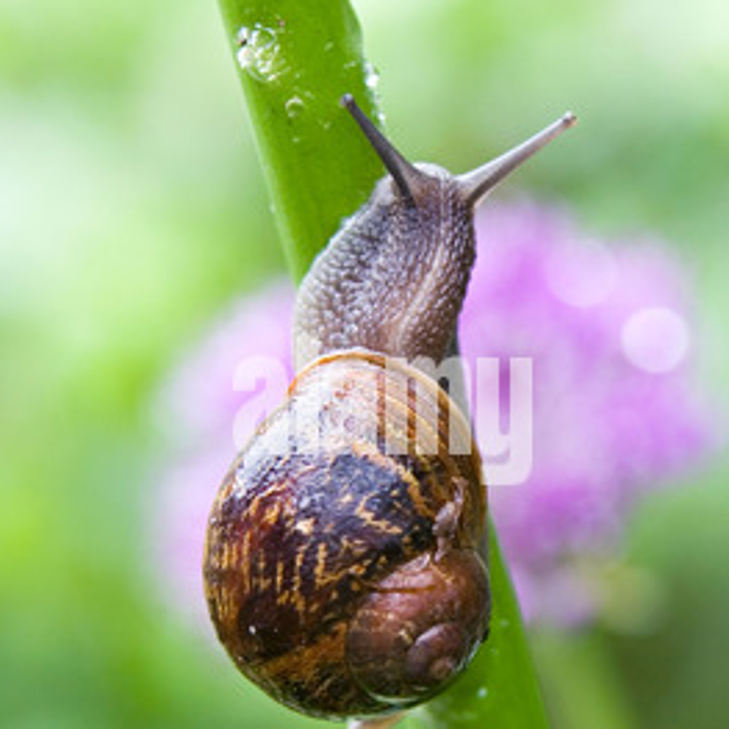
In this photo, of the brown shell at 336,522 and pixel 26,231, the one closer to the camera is the brown shell at 336,522.
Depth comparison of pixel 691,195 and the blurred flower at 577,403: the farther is pixel 691,195.
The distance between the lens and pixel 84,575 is 41.4 centimeters.
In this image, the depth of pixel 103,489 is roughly 42.1 centimeters.
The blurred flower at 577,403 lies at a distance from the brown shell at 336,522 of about 14.7 centimeters.
